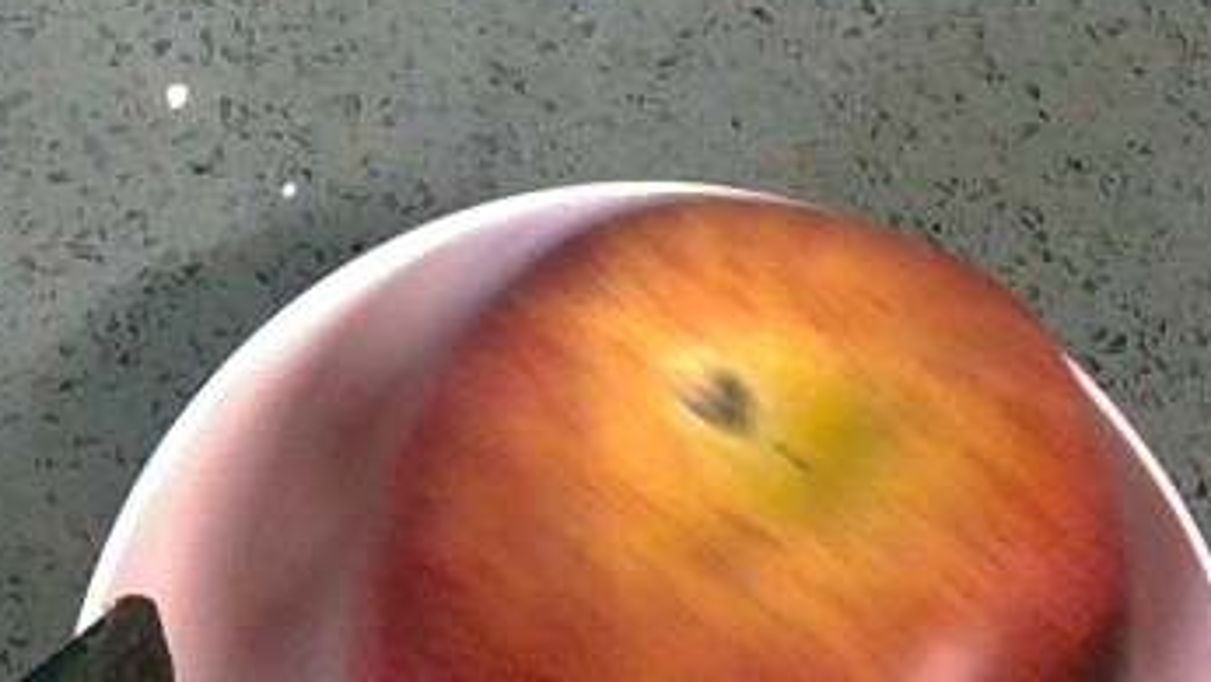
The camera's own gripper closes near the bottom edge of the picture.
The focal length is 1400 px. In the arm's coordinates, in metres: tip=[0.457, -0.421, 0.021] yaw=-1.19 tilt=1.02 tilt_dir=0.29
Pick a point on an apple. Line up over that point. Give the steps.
Apple: pixel (743, 606)
Where the gripper would land: (711, 660)
Error right in the image ≈ 0.001 m
Error up in the image ≈ 0.003 m
Image right, in the arm's axes = (cos(yaw), sin(yaw)) = (cos(-1.19), sin(-1.19)) = (0.372, -0.928)
Image up, in the arm's axes = (-sin(yaw), cos(yaw)) = (0.928, 0.372)
Move = error right × image right + error up × image up = 0.001 × (0.372, -0.928) + 0.003 × (0.928, 0.372) = (0.003, 0.000) m
New position = tip + move = (0.457, -0.421) + (0.003, 0.000) = (0.460, -0.421) m
Length of the move = √(0.003² + 0.000²) = 0.003 m
Already lined up (within 0.02 m)? 0.003 < 0.02, so yes
